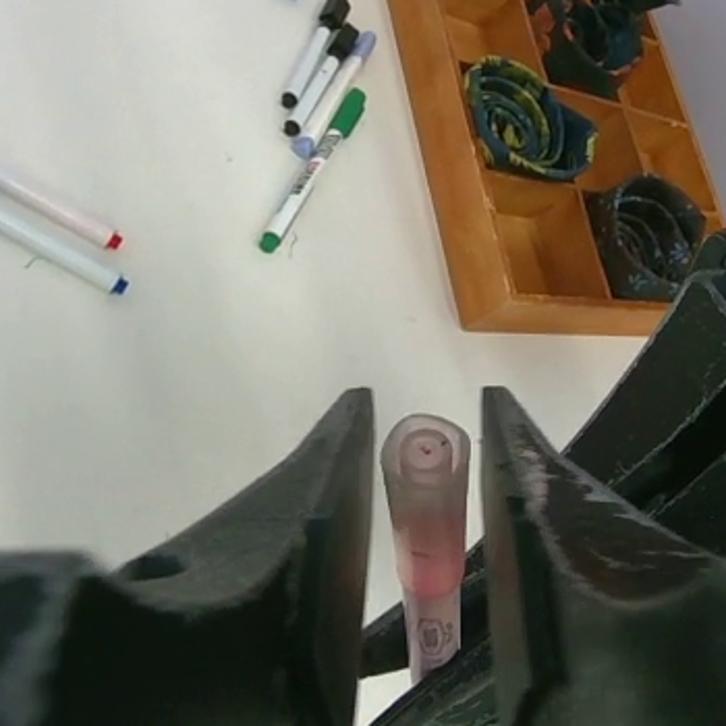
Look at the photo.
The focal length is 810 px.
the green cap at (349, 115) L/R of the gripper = left
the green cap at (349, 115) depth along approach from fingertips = 33 centimeters
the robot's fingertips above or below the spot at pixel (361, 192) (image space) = below
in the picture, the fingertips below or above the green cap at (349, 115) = below
